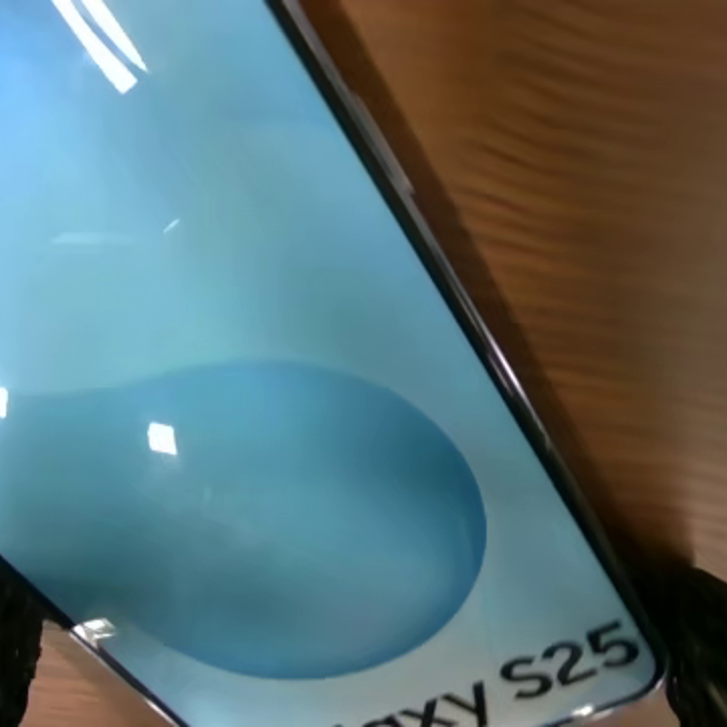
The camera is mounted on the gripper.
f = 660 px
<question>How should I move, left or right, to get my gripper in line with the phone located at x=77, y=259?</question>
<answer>Left</answer>
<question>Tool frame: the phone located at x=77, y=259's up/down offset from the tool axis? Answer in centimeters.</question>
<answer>Up by 5.0 cm</answer>
